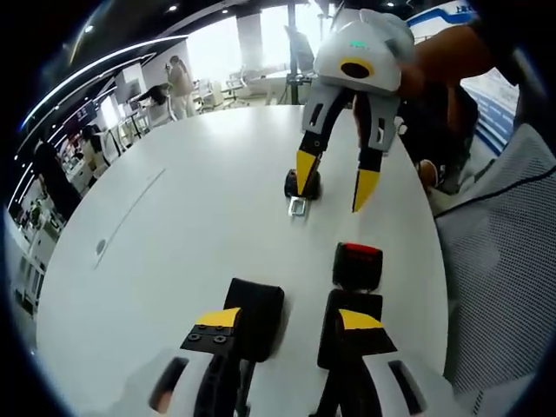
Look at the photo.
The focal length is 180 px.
Q: Quick one: depth of point 173,109?
A: Around 80.1in
Q: What depth does the camera see point 376,97 at?
A: Around 5.4in
Q: Need the closer of point 443,241 and point 422,301 to the camera.
A: Point 422,301
Q: What depth does the camera see point 274,373 at?
A: Around 5.0in
Q: what is distance of point 373,234 to the camera
A: Around 8.5in
Q: what depth is point 196,268 at
A: Around 7.9in
Q: Measure how far point 376,97 and point 274,373 are from each other.
A: Around 11.2in
Q: How far is point 443,241 from point 422,301?
A: Around 4.4in
